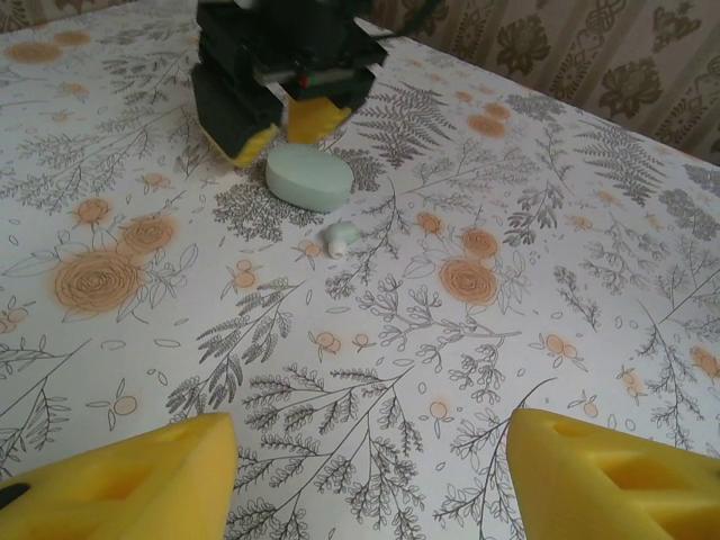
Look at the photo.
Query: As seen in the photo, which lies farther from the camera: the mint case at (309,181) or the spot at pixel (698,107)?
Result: spot at pixel (698,107)
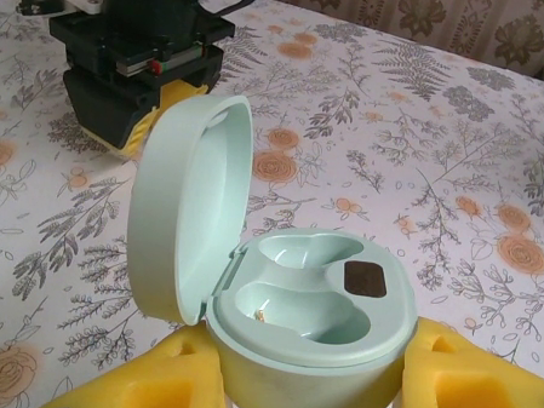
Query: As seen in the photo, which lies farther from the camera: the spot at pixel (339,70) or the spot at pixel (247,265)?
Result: spot at pixel (339,70)
